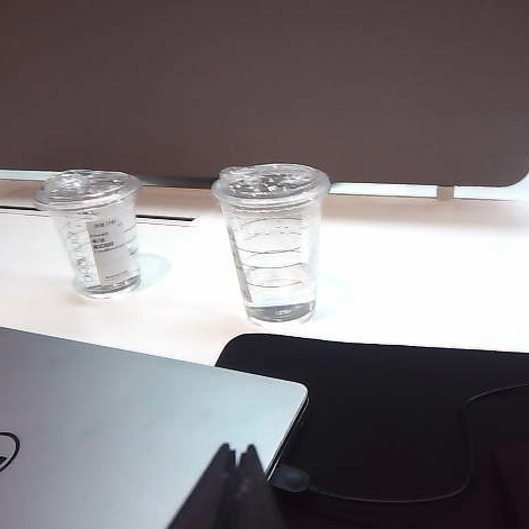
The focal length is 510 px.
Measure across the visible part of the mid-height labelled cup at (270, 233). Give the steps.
Real span ≈ 13.2 cm
Edge pixels: (270, 164), (270, 321)
Span in the image = 321 − 164 = 157 px
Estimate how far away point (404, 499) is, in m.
0.274
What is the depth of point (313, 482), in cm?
28.7
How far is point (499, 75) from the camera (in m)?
0.592
